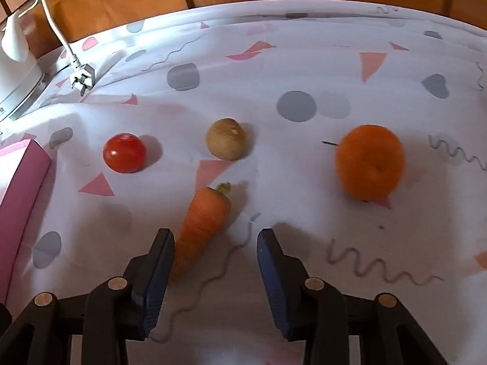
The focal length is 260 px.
If someone behind the camera can't find the tomato at [124, 151], should I say check to the right or left of the beige round fruit at [226, 136]? Answer in JSON.
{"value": "left"}
If the photo is flipped horizontally, on which side of the tomato at [124, 151] would the carrot appear: right or left? Answer in JSON.
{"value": "left"}
To drag a selection box from the center of the carrot to the center of the beige round fruit at [226, 136] in top-origin pixel coordinates, would the y displacement be negative or positive? Answer in JSON.
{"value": "negative"}
